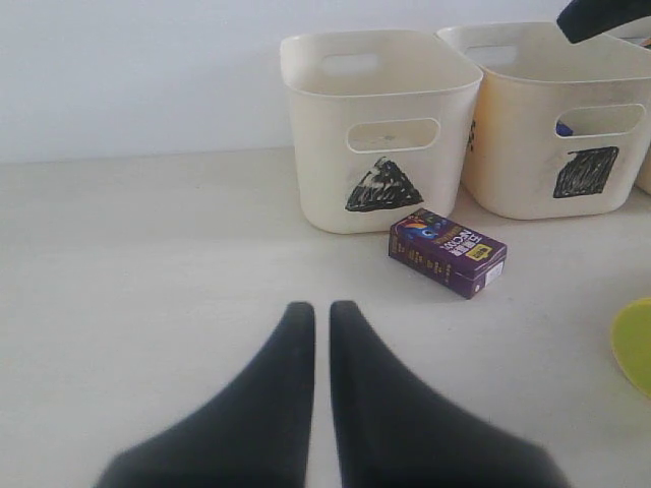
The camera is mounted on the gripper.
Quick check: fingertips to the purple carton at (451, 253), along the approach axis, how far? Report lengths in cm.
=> 26.4
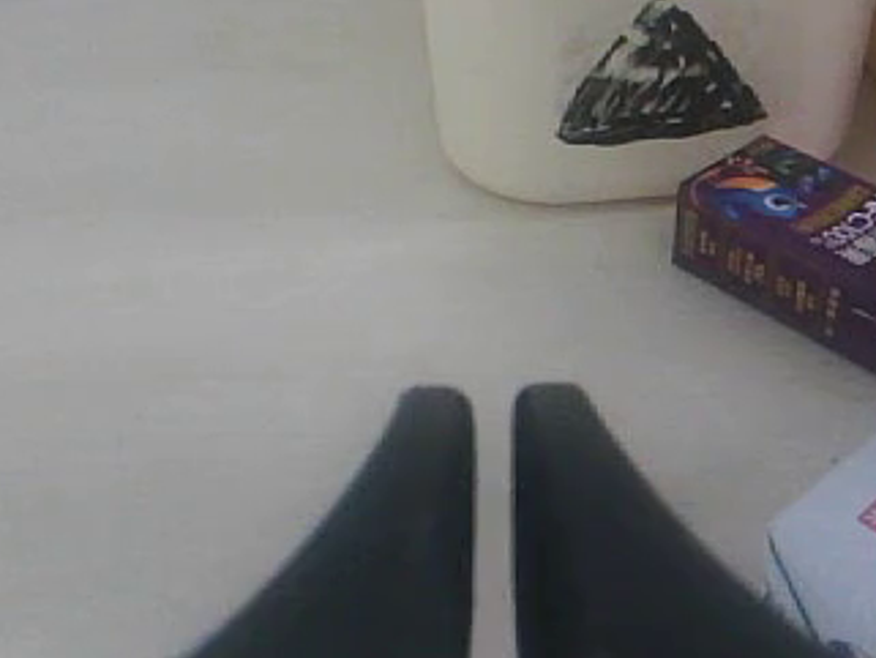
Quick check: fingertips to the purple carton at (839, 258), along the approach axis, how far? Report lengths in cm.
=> 26.3
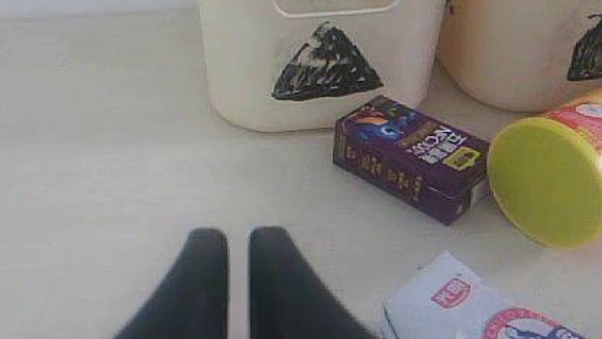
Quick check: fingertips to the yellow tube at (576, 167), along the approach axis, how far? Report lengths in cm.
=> 20.8
